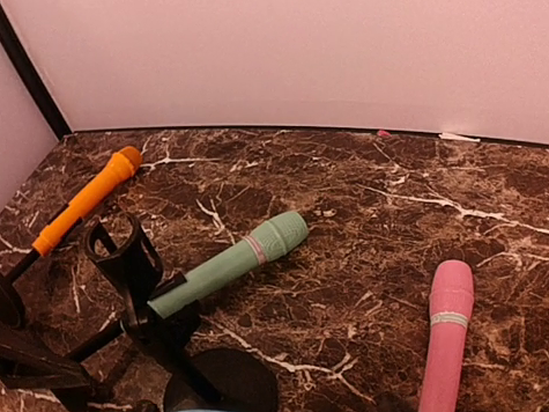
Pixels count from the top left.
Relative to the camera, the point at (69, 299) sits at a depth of 48.6 centimetres.
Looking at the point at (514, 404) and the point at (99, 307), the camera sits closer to the point at (514, 404).
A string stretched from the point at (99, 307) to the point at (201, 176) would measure 24.9 centimetres.
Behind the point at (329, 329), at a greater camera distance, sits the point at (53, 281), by 12.7 centimetres.
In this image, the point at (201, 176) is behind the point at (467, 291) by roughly 26.4 centimetres.
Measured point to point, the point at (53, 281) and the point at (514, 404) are 59.7 centimetres apart.
